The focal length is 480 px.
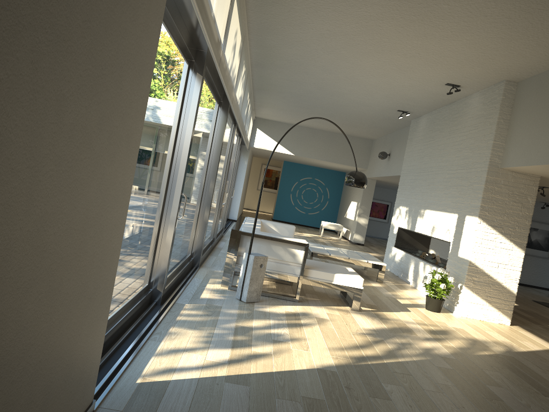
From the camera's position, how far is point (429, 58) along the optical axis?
5.74 metres

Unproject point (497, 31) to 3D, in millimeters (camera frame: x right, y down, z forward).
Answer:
(2150, -1620, 4589)

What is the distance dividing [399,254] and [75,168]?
8007 millimetres

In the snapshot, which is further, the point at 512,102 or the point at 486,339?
the point at 512,102

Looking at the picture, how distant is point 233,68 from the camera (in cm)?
534

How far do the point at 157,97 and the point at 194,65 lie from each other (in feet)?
3.17

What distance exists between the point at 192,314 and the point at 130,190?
83.1 inches

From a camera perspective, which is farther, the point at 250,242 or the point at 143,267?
the point at 250,242

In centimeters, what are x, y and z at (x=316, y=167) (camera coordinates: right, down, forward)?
(150, -118, 1713)

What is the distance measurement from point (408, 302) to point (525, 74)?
3.18m

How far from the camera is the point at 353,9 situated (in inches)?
185

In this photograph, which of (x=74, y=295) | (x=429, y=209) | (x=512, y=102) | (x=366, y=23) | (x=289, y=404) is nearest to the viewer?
(x=74, y=295)

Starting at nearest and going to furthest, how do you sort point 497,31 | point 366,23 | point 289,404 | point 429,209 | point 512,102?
1. point 289,404
2. point 497,31
3. point 366,23
4. point 512,102
5. point 429,209

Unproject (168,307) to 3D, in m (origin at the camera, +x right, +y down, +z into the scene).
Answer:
(-0.90, 0.91, 4.02)

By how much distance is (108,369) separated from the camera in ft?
8.82

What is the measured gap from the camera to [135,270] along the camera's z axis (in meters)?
3.52

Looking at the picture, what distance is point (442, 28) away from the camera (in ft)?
15.6

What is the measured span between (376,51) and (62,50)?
5144mm

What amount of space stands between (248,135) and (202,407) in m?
10.1

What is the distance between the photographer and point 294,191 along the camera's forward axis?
1712 centimetres

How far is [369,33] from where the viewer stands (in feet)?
17.3

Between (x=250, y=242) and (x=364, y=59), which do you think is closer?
(x=250, y=242)

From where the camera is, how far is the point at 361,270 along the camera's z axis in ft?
28.4
